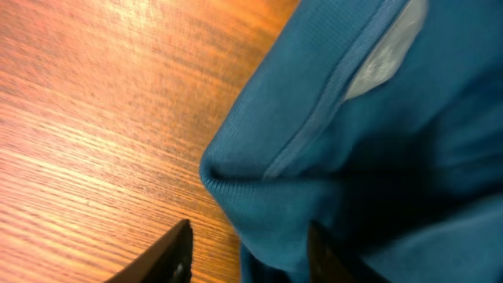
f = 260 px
**how much sideways and how much vertical for the gripper to target the blue fabric seen at (378,164)
A. 2.4 inches to the left; 0.4 inches up
B. 2.4 inches to the right; 0.4 inches up**
B

**how far ahead of the gripper tips is the blue fabric seen at (378,164) along its axis
A. 2.6 inches
B. 1.2 inches
C. 5.7 inches**
B

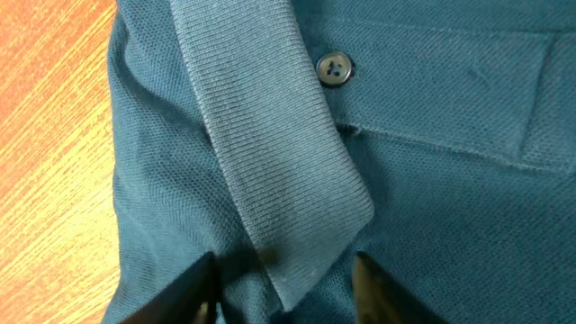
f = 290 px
**how much sideways and how much vertical for the gripper to target the blue fabric seen at (454,103)
A. 2.0 inches to the right; 2.0 inches up
B. 2.0 inches to the right; 2.0 inches down
C. 2.0 inches to the left; 2.0 inches up
D. 2.0 inches to the left; 2.0 inches down**
A

**how far ahead of the gripper tips is the blue fabric seen at (454,103) along its axis**
0.5 inches

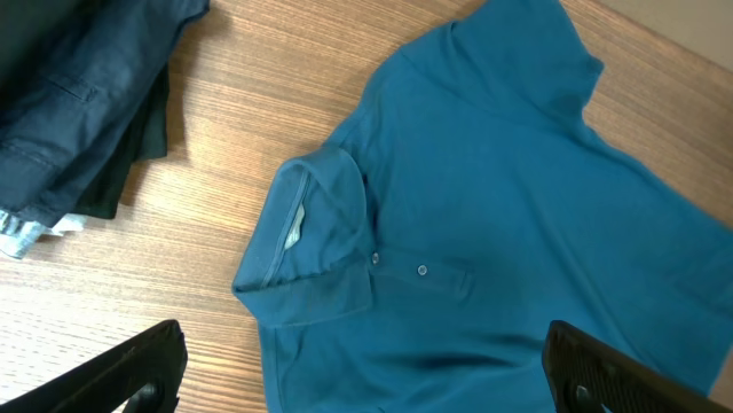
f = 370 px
**how far ahead of the gripper tips is the blue fabric seen at (489,228) along its axis
A. 3.3 inches
B. 6.4 inches
C. 24.6 inches
D. 12.6 inches**
D

